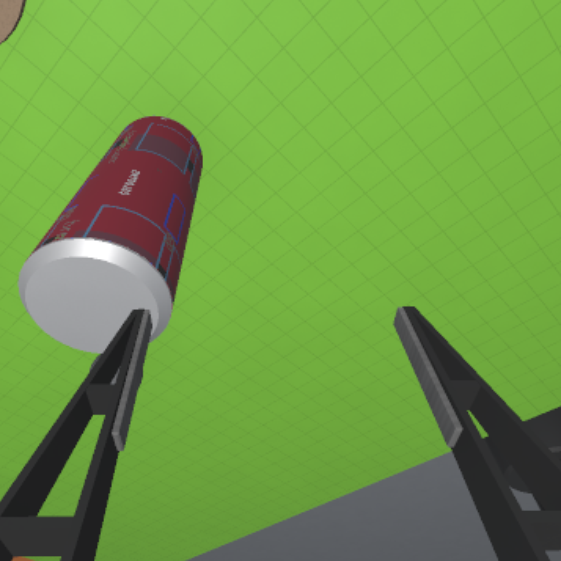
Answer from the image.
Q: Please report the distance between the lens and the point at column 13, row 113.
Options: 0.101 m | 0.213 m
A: 0.213 m
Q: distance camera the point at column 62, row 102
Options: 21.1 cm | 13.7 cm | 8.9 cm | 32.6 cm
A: 21.1 cm
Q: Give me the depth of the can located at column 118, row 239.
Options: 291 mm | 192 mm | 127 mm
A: 127 mm
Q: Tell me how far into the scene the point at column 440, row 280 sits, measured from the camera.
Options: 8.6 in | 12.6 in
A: 12.6 in
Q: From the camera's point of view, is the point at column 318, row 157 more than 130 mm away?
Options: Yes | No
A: Yes
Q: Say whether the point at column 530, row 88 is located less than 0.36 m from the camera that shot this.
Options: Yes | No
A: Yes
